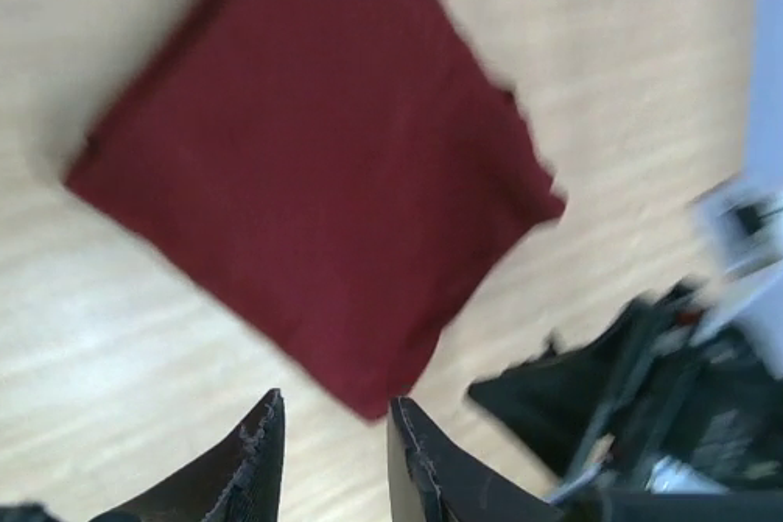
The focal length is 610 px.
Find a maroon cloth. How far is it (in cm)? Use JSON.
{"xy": [318, 153], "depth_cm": 33.8}
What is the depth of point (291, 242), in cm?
34.3
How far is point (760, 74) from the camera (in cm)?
55.2
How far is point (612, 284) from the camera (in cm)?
51.7
